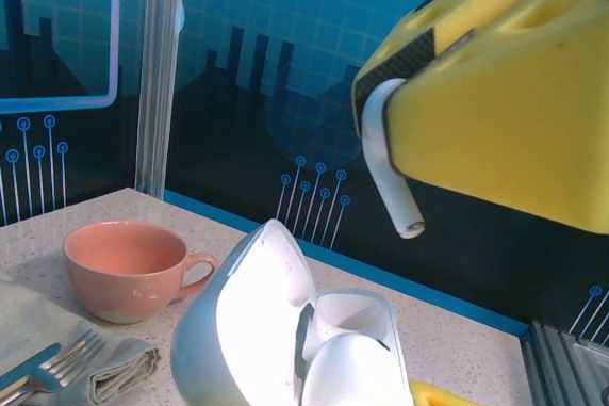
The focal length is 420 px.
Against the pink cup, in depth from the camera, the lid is closer.
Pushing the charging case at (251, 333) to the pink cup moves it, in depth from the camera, farther
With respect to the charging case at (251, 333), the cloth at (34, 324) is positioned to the left in the frame.
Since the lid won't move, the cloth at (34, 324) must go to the right in the image to meet it.
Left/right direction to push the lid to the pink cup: left.
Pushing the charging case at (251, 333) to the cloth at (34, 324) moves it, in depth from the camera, farther
